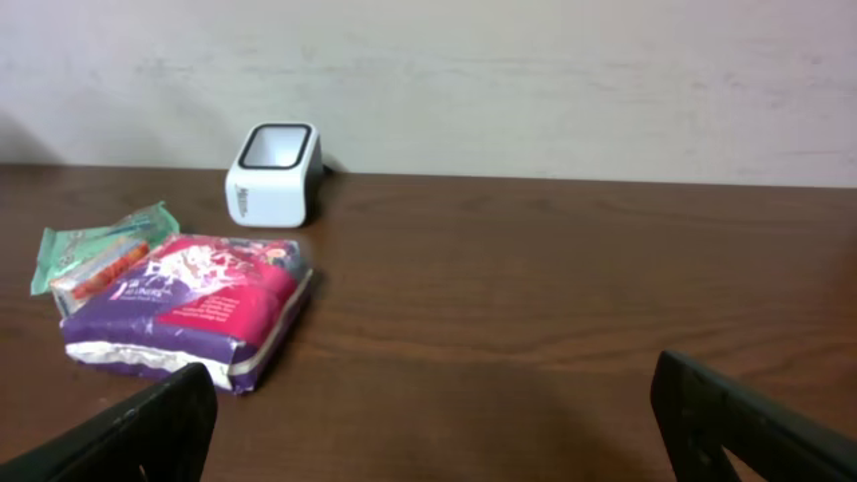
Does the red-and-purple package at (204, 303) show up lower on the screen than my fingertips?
Nope.
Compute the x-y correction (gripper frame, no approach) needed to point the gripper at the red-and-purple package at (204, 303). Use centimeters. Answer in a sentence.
To line the gripper up with the red-and-purple package at (204, 303) in its own frame, it should move 14.9 cm left and 8.9 cm down.
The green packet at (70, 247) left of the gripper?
Yep
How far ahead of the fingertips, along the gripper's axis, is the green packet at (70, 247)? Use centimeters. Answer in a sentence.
Measured along the approach axis, the fingertips are short of the green packet at (70, 247) by 28.3 cm.
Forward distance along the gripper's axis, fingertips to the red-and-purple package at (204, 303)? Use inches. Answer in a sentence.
Only counting the approach direction, the red-and-purple package at (204, 303) is forward of the fingertip plane by 6.8 in.
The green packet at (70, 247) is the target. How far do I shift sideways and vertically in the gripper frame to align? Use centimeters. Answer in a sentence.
To center the green packet at (70, 247) on the tool axis, the gripper moves 32.8 cm left and 10.0 cm down.
